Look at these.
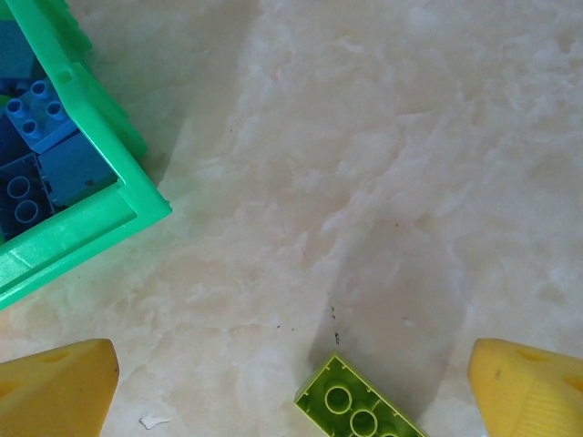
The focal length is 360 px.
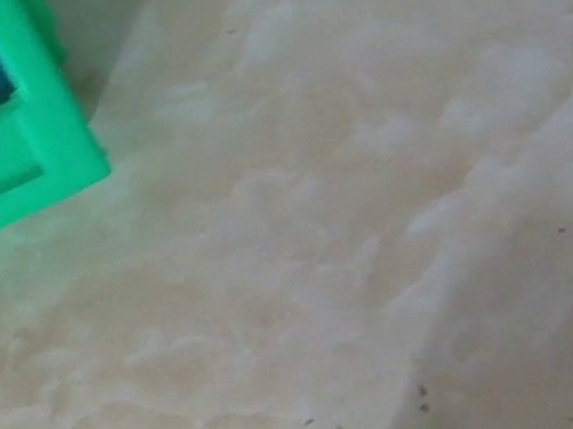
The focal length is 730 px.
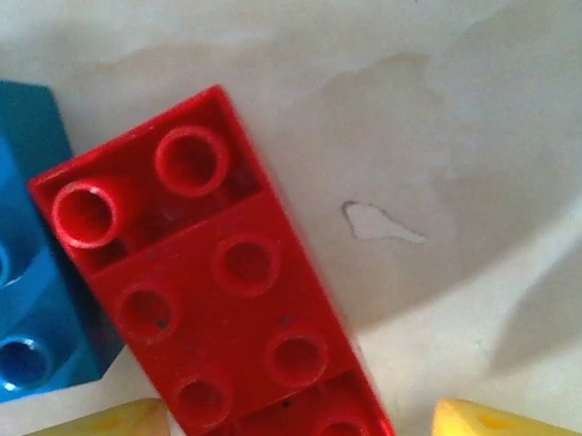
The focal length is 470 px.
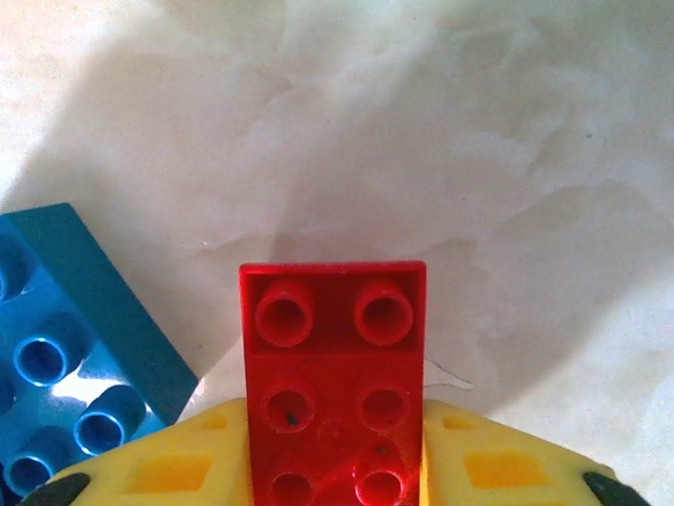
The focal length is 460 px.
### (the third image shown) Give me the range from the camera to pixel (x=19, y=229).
0.069 m

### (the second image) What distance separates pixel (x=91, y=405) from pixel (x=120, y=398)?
0.009 m

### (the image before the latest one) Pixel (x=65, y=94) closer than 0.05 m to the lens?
no

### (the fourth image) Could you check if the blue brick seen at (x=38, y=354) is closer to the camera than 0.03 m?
no

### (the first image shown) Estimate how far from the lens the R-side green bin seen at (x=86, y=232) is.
0.182 m

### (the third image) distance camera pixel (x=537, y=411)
0.097 m

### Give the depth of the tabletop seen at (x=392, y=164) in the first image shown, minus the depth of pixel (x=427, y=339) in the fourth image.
0.119 m

